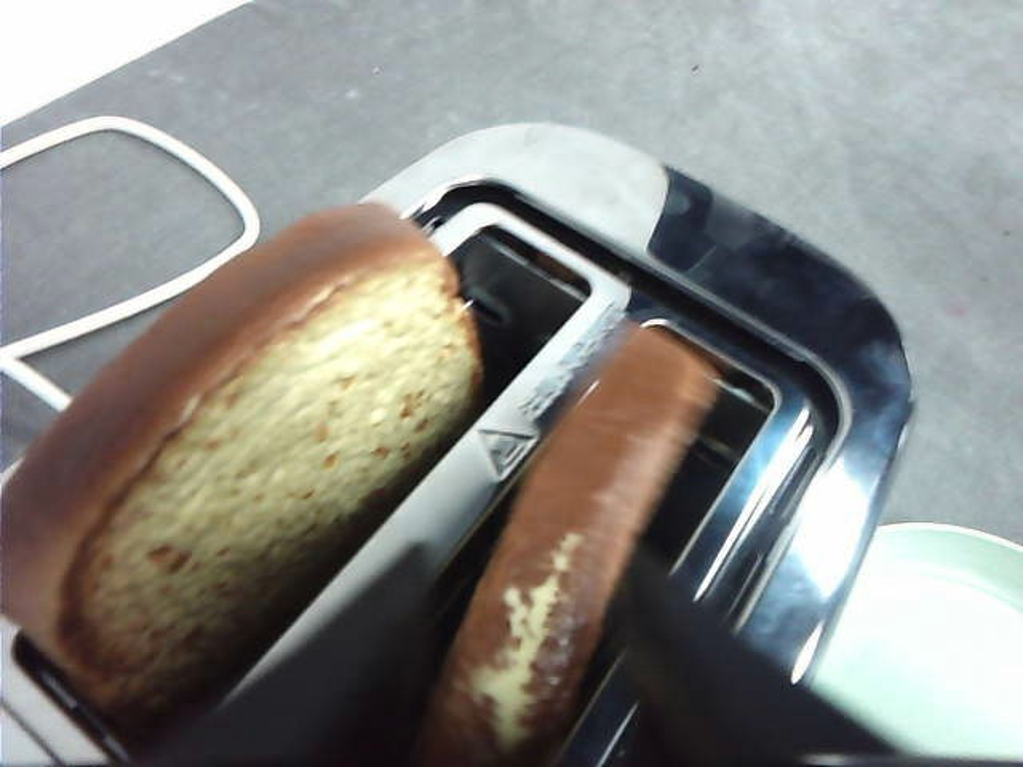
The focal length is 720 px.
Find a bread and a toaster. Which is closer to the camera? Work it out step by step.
Bread: pixel (584, 481), depth ≈ 10.9 cm
Toaster: pixel (800, 320), depth ≈ 18.7 cm
Depths: 10.9 < 18.7
Closer to the camera: bread
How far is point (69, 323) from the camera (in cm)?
38.3
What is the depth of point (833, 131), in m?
0.533
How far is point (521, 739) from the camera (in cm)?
9.8
